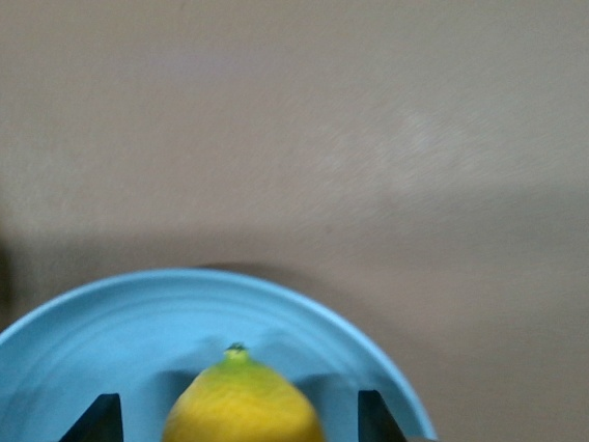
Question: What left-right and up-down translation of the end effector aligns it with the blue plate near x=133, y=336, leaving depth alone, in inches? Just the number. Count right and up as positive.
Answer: -1.7, 1.0

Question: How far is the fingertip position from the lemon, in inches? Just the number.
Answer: 1.8

